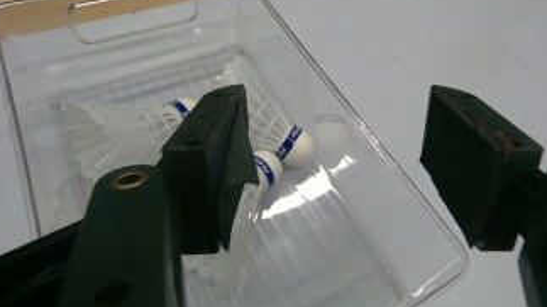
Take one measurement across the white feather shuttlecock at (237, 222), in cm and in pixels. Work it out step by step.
Real size ≈ 8.2 cm
Edges: (203, 276), (278, 159)
Size in the image = √((278 - 203)² + (276 - 159)²) = 139 px
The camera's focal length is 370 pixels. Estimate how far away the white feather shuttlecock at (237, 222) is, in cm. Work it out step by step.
Depth = focal length × real size / size in the image = 370 × 8.2 / 139 = 21.8 cm
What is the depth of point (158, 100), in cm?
28.5
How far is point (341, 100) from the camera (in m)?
0.206
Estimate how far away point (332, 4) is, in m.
0.387
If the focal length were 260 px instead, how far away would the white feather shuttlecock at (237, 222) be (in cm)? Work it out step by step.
Depth = focal length × real size / size in the image = 260 × 8.2 / 139 = 15.3 cm
